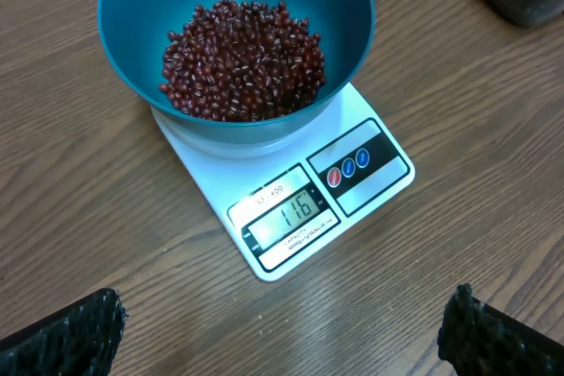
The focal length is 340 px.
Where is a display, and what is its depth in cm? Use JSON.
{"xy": [281, 220], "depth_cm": 25.2}
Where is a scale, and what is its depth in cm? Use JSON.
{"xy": [290, 188], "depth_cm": 25.7}
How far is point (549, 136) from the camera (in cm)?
30.8
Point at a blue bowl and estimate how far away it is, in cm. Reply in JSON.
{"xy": [135, 21], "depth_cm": 22.6}
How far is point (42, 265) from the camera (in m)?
0.249
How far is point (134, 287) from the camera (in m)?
0.248
